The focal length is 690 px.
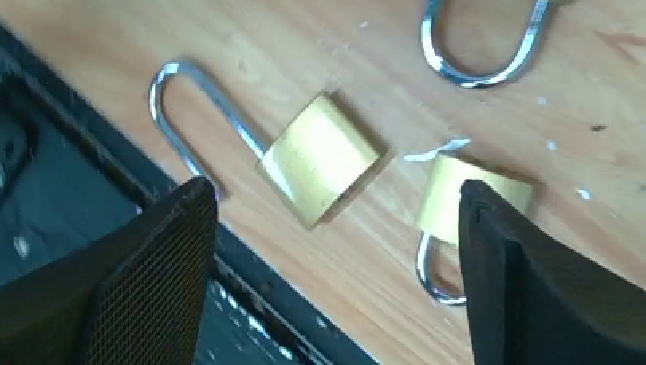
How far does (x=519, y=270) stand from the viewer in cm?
9.4

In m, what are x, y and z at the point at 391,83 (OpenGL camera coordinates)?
(0.035, 0.050, -0.339)

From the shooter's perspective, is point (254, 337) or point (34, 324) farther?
point (254, 337)

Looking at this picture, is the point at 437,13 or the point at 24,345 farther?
the point at 437,13

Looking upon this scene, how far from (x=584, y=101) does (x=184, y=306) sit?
0.771 feet

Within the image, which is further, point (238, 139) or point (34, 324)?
point (238, 139)

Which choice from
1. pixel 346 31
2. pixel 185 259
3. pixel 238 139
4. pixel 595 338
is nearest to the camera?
pixel 595 338

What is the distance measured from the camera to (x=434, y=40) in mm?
324

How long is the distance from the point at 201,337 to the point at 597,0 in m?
0.283

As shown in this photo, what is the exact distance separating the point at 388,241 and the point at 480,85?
0.310 feet

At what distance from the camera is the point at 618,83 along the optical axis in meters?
0.295

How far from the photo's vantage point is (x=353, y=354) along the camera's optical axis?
378 millimetres

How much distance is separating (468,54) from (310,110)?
84 mm

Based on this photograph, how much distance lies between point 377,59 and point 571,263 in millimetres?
255

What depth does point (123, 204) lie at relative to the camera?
0.423 meters

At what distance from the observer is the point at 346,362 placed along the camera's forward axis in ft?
1.247

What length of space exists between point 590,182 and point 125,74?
0.265m

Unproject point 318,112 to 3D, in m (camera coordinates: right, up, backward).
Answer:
(-0.002, 0.036, -0.345)

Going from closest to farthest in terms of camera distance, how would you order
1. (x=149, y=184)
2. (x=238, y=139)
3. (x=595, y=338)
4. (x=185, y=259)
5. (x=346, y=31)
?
1. (x=595, y=338)
2. (x=185, y=259)
3. (x=346, y=31)
4. (x=238, y=139)
5. (x=149, y=184)

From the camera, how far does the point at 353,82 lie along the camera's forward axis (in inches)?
13.67

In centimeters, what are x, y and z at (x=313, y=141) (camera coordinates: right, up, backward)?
(-0.4, 2.1, -34.7)

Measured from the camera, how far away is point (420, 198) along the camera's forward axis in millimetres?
343

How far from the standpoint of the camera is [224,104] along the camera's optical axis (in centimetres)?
37.9
